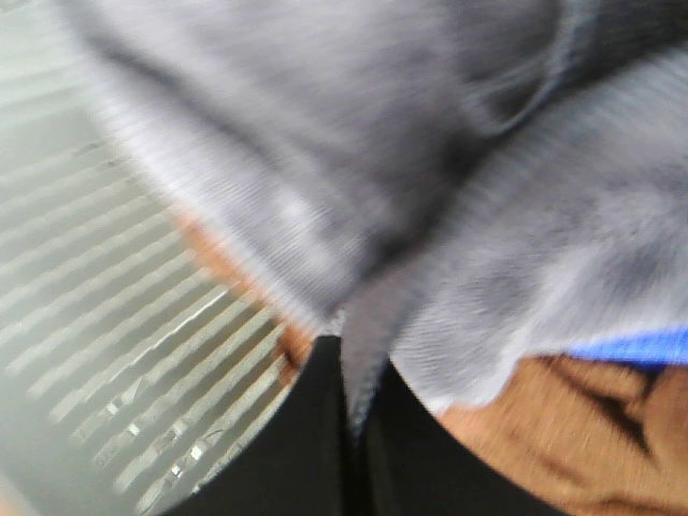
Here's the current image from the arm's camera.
<question>Which one's nearer, the surface at (398,404) or the surface at (516,390)?</question>
<answer>the surface at (398,404)</answer>
<question>Which one's nearer, the surface at (372,361) or the surface at (547,411)?</question>
<answer>the surface at (372,361)</answer>
<question>Which one's nearer, the surface at (627,412) or the surface at (306,420)?</question>
<answer>the surface at (306,420)</answer>
